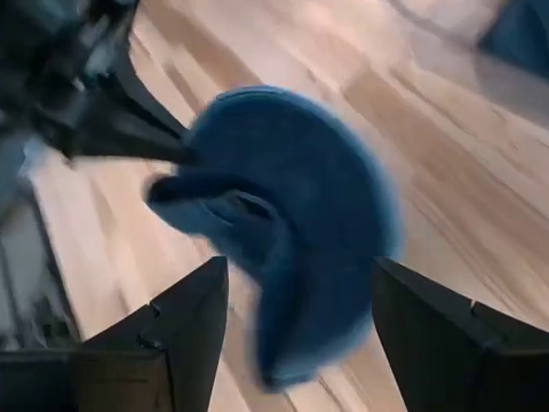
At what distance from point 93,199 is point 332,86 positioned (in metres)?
0.382

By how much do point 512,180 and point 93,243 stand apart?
19.76 inches

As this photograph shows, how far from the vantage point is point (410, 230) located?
30.6 cm

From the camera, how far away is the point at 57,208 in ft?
1.924

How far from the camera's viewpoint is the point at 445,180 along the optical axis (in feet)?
0.987

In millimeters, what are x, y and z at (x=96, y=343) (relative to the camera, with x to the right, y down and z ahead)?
(-28, 22, 57)

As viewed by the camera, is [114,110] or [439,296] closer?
[439,296]

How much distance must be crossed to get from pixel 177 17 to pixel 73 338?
0.466 meters

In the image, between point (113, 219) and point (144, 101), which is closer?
point (144, 101)

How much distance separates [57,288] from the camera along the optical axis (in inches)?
21.06

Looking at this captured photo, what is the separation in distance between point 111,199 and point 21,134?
1.094 feet

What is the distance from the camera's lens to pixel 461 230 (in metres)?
0.287

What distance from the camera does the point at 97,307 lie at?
0.483 meters

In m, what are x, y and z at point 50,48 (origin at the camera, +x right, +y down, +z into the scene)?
(-0.120, -0.084, 0.195)

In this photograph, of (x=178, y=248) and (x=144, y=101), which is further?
(x=178, y=248)

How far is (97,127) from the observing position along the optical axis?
0.703 ft

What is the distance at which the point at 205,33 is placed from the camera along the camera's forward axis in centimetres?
49.4

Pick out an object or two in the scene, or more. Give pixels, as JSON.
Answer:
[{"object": "hat", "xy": [295, 218]}]
